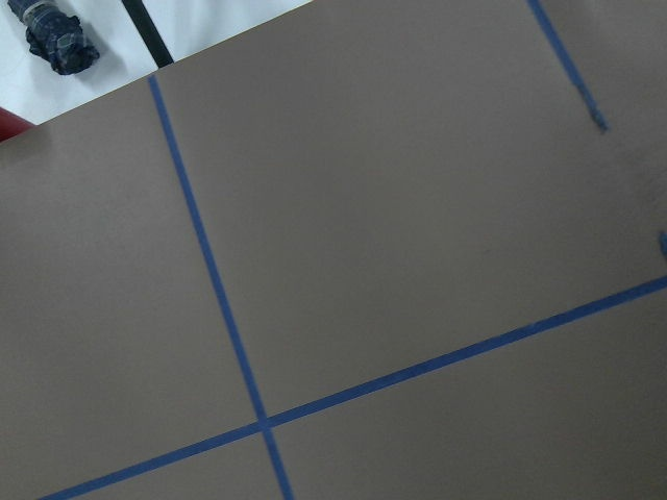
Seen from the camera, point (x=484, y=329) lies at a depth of 44.1 cm.
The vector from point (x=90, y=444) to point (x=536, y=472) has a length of 42.9 cm.
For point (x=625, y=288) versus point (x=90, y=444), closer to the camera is point (x=625, y=288).
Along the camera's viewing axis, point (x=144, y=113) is 53.8 cm out.
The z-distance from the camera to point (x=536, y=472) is 41.6 cm.
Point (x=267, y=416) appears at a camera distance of 46.4 cm.
